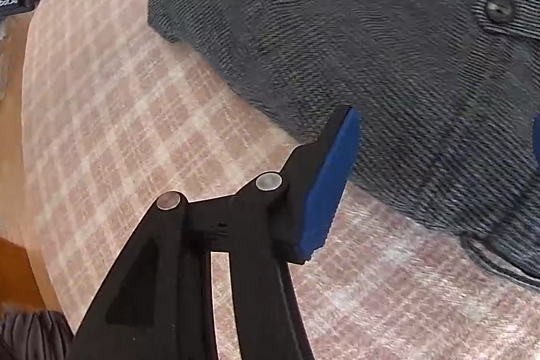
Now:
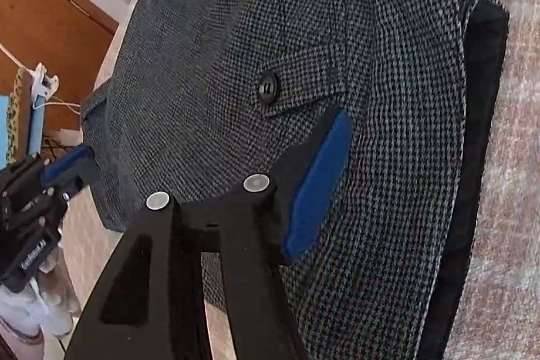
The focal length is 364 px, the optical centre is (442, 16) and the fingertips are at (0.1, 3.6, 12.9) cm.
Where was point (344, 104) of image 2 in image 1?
out of view
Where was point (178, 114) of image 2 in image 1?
out of view
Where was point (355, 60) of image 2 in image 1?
out of view
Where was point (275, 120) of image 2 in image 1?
[498, 37]
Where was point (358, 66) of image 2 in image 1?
out of view
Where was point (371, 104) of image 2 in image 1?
out of view
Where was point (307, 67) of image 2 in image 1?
out of view
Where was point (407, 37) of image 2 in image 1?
out of view
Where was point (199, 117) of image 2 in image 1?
out of view
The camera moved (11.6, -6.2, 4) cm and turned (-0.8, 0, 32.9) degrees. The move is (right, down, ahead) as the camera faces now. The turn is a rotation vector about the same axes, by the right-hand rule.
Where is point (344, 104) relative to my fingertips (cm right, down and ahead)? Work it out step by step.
In image 1: out of view, so can't triangulate
Depth by eye ≈ 15.2 cm
Right of the camera ≈ -4.3 cm
Down from the camera ≈ 3.9 cm
From the fingertips = (right, down, depth) − fingertips = (-4.3, 3.9, 15.2) − (0.1, 3.6, 12.9) = (-4.4, 0.3, 2.3) cm
Would the fingertips close on that exact spot? no
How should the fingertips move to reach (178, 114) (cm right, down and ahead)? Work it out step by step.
In image 1: out of view, so can't triangulate
Depth by eye ≈ 19.8 cm
Right of the camera ≈ -18.5 cm
Down from the camera ≈ 6.8 cm
From the fingertips = (right, down, depth) − fingertips = (-18.5, 6.8, 19.8) − (0.1, 3.6, 12.9) = (-18.6, 3.2, 6.9) cm
Would the fingertips close on that exact spot? no
